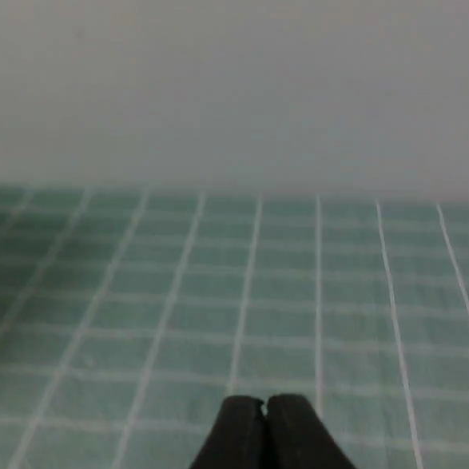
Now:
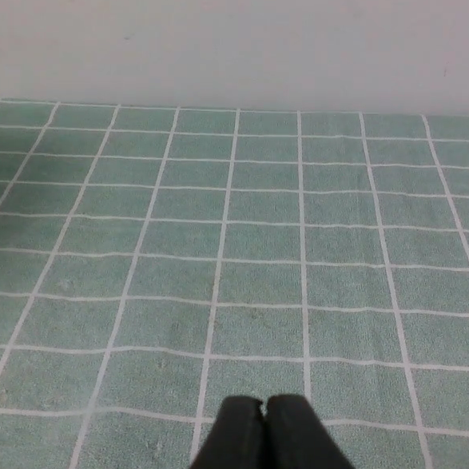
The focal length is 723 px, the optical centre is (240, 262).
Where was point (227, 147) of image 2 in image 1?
[249, 232]
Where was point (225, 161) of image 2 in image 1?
[247, 246]
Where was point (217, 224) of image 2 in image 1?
[237, 306]
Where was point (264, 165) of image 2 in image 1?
[282, 250]
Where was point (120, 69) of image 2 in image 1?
[148, 160]
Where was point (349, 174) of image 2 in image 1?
[365, 260]
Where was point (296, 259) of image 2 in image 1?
[311, 340]
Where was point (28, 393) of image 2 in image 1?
[50, 466]
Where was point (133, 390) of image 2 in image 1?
[150, 465]
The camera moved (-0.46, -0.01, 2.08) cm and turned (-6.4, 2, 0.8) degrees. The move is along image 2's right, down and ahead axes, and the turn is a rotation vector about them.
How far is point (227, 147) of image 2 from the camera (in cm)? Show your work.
In image 1: (249, 232)
Lens distortion: small
Without the rotation = (249, 232) rotated by (6.4, -2, -0.8) degrees = (223, 150)
Shift in x = 223 - 227 = -4 px, too small to triangulate
Depth by eye ≈ 52.2 cm
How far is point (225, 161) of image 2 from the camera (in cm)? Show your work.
In image 1: (247, 246)
Lens distortion: small
Without the rotation = (247, 246) rotated by (6.4, -2, -0.8) degrees = (221, 165)
Shift in x = 221 - 225 = -4 px, too small to triangulate
Depth by eye ≈ 50.4 cm
